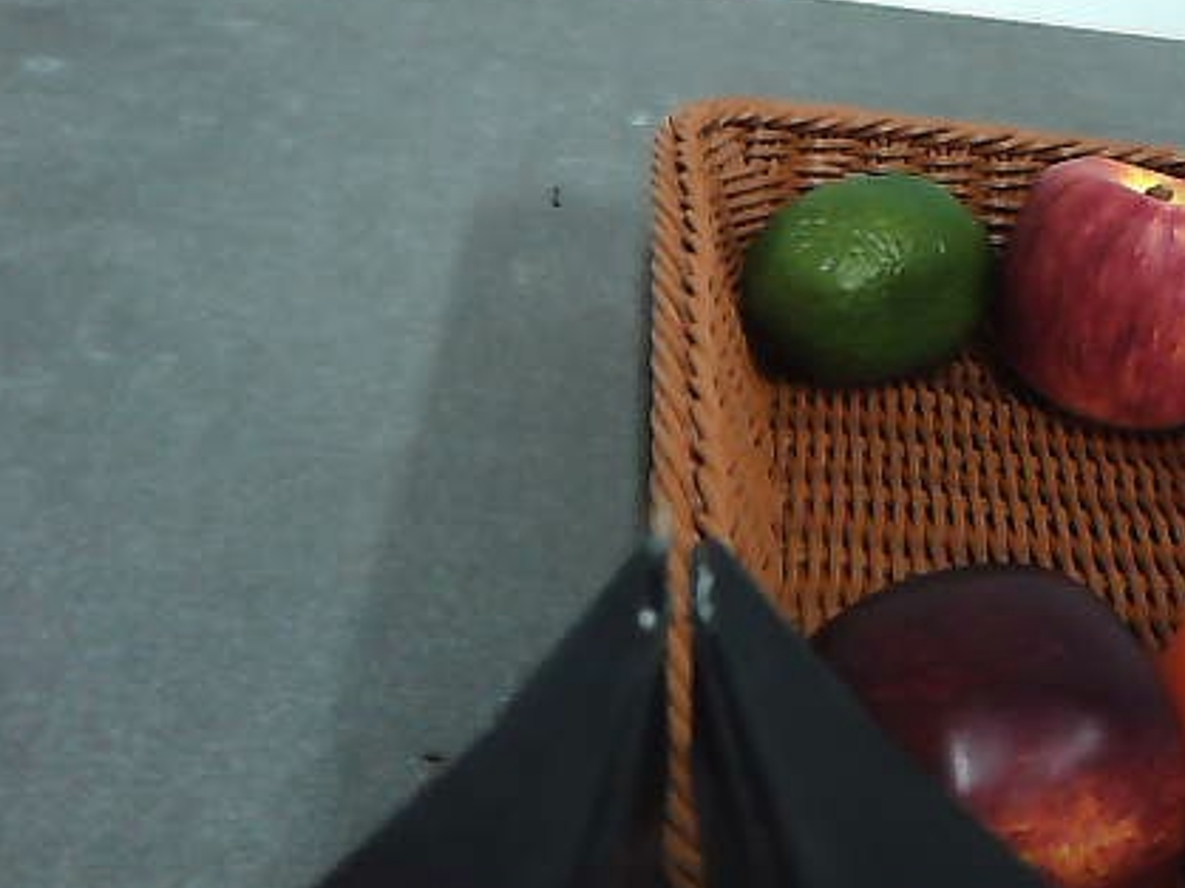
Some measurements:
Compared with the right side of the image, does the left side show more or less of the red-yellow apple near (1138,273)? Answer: Less.
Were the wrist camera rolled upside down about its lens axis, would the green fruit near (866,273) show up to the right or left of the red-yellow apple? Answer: Right.
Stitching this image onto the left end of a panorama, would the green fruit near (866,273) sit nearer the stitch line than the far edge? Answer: Yes.
